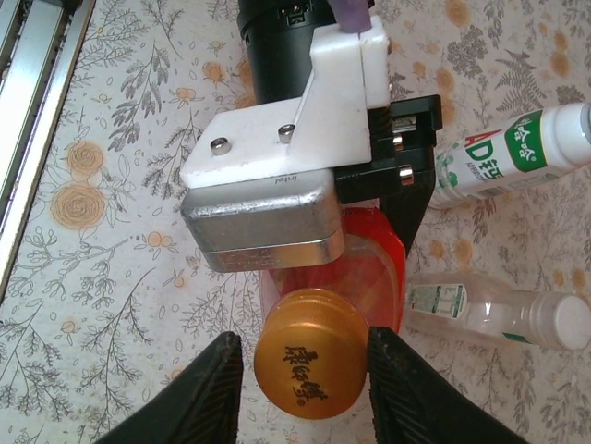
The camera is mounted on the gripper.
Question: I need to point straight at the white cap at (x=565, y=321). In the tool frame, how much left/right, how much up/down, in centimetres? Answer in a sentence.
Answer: In the end effector's frame, pointing the fingers straight at the white cap at (x=565, y=321) calls for a shift of 18.1 cm right and 9.6 cm down.

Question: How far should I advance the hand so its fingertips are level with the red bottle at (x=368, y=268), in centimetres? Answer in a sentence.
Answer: To be level with the red bottle at (x=368, y=268), the gripper must still advance 3.7 cm.

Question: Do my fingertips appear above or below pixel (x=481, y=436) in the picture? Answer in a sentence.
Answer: The fingertips appear above pixel (x=481, y=436) in the picture.

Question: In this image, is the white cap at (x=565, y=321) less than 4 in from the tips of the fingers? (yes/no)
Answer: No.

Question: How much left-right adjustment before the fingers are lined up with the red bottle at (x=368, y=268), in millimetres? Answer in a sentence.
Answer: To line the gripper up with the red bottle at (x=368, y=268), it needs to move 24 mm right.

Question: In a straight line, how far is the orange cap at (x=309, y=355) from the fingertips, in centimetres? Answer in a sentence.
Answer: Distance from the claw tips to the orange cap at (x=309, y=355) is estimated at 0.5 cm.

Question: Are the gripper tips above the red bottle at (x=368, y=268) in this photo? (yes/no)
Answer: No.

